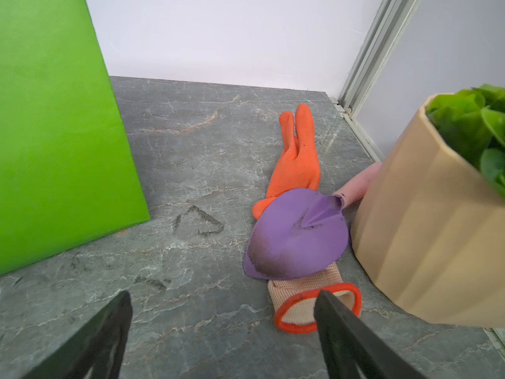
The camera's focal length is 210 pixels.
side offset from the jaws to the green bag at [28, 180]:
left: 0.125 m
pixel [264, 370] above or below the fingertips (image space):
below
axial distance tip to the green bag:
0.058 m
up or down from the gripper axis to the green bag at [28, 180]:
up
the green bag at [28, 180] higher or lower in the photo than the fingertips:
higher
